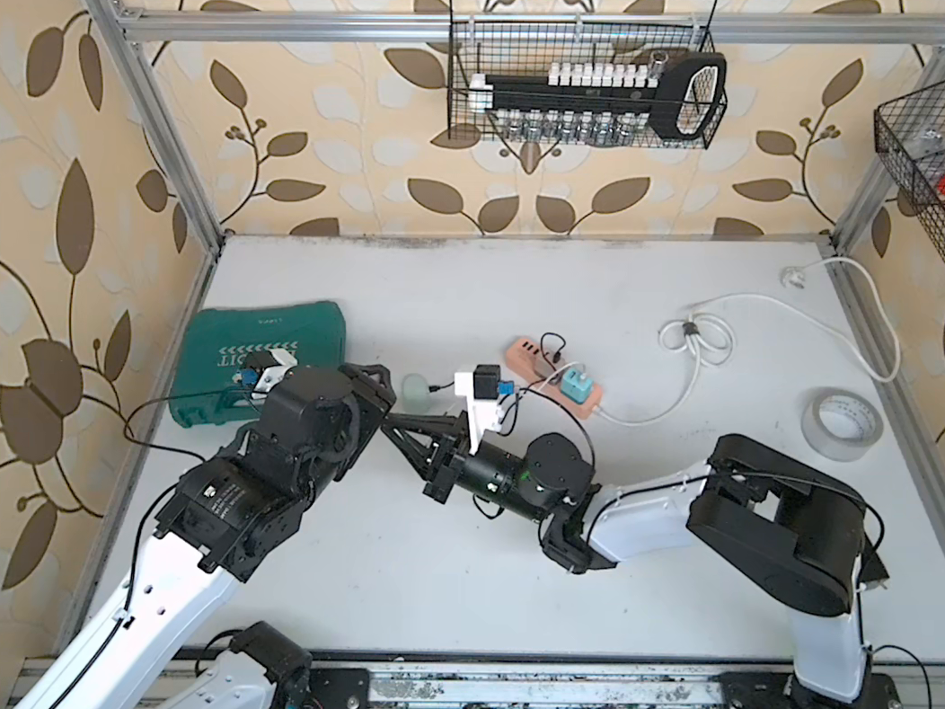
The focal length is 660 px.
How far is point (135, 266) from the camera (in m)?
1.030
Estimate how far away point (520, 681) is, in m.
0.776
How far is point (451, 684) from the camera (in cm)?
77.5
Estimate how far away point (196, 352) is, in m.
1.021
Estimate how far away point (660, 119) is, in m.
0.876
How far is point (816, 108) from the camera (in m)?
1.055
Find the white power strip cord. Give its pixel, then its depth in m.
(697, 339), 1.034 m
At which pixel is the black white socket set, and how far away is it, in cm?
(676, 94), 84.8 cm
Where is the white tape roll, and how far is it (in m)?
(842, 425), 0.974 m
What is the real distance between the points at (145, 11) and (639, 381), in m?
0.901
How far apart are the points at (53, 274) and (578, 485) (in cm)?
71.6
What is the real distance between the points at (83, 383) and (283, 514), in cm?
56.0
